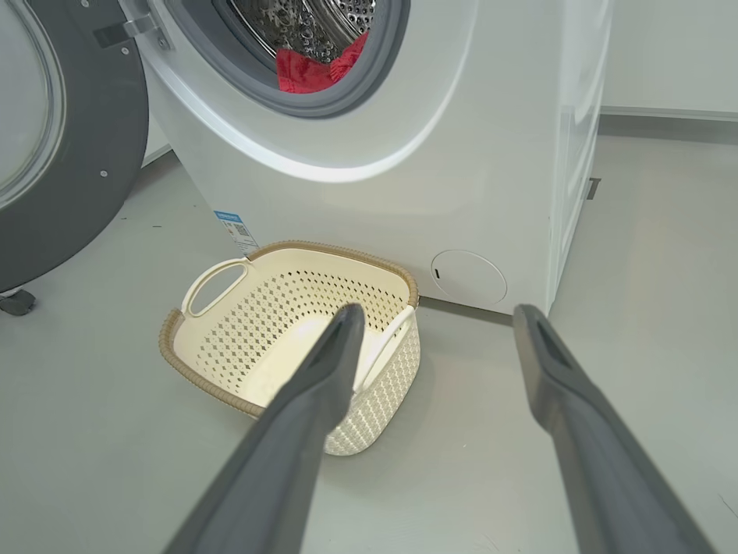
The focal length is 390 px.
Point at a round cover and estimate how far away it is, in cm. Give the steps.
Location: (470, 276)
Opposite edges: (442, 252), (495, 304)
Apparent span = sqrt((495 - 442)^2 + (304 - 252)^2) = 74 px
Physical span: about 10.0 cm
Depth = focal length * physical span / apparent span = 390 * 10.0 / 74 = 52.7 cm
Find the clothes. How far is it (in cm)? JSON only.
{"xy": [310, 71], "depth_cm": 47.1}
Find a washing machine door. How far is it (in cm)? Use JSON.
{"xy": [104, 157], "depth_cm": 42.7}
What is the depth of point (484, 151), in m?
0.365
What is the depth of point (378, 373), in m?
0.361
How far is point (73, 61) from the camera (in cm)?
37.3
